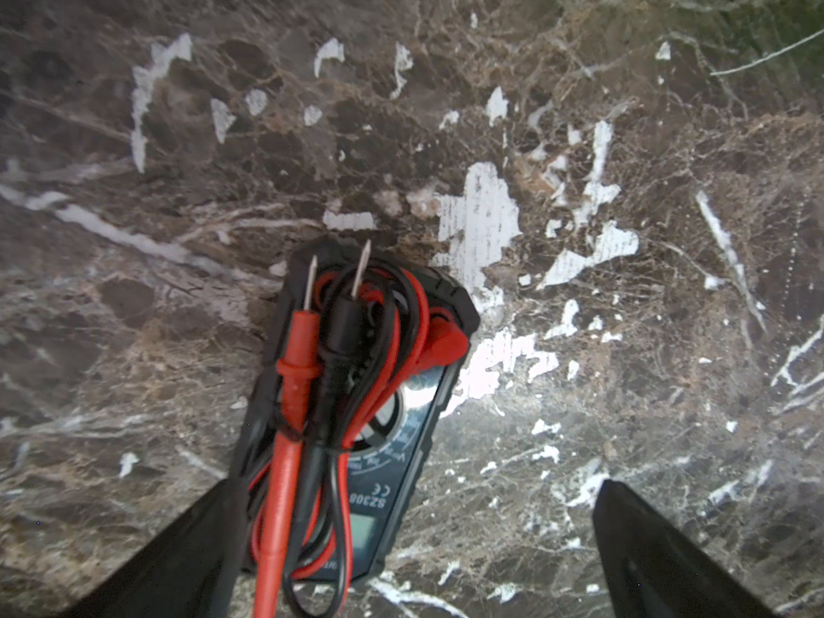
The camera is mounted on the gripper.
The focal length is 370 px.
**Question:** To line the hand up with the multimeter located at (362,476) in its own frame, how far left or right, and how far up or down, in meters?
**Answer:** 0.020 m to the left, 0.024 m down

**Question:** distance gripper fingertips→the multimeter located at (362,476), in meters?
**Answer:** 0.041 m

